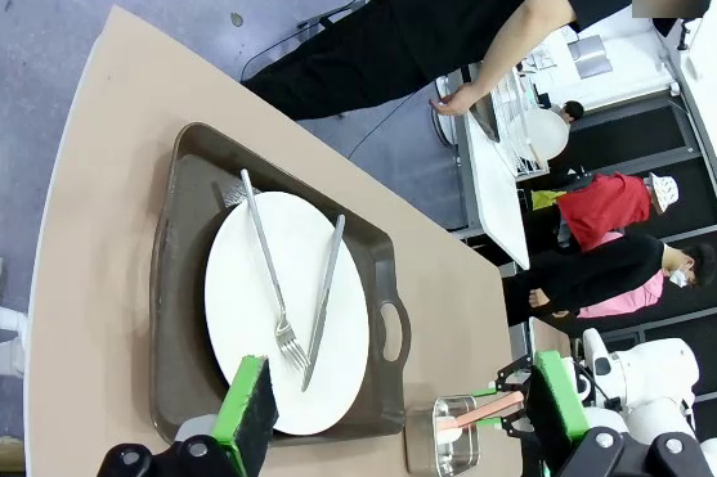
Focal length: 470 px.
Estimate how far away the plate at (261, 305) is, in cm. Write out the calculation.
Physical size ~ 25.1 cm
Opposite edges: (260, 194), (312, 432)
Size in pixels = sqrt((312 - 260)**2 + (432 - 194)**2) = 244 px
Depth = focal length * physical size / size in pixels = 470 * 25.1 / 244 = 48.3 cm
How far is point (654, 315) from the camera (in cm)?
329.9
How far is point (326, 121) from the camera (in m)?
2.146
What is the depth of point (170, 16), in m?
1.456
